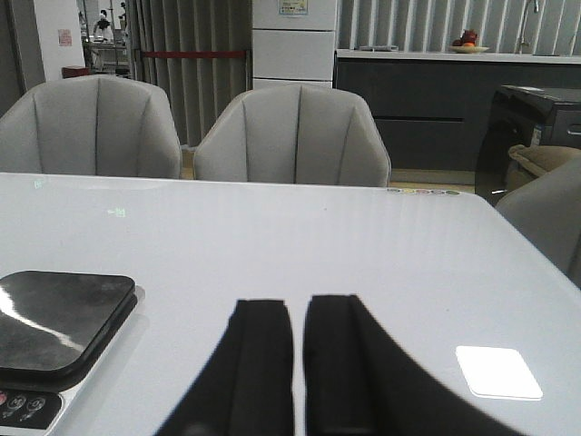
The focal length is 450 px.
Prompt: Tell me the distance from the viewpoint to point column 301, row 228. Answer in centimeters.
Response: 68.7 centimeters

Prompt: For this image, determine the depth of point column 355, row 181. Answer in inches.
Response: 41.9 inches

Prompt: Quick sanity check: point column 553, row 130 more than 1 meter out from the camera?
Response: yes

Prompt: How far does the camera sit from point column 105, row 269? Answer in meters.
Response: 0.552 meters

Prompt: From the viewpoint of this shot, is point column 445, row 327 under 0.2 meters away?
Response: no

